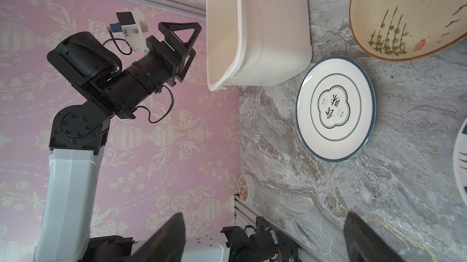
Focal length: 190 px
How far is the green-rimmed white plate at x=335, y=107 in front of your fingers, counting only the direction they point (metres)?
~0.263 metres.
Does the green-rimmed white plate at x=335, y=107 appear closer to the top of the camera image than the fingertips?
Yes.
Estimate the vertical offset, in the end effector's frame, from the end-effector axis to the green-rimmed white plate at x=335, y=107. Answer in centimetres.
Down by 5.9 centimetres.
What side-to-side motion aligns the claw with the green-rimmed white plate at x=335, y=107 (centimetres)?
Right by 13.5 centimetres.
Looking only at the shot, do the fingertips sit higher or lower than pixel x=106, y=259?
Higher.
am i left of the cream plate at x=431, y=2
Yes.
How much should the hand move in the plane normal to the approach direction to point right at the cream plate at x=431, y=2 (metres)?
Right by 0.205 metres and up by 0.100 metres.
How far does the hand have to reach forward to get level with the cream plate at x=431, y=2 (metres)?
~0.205 metres.
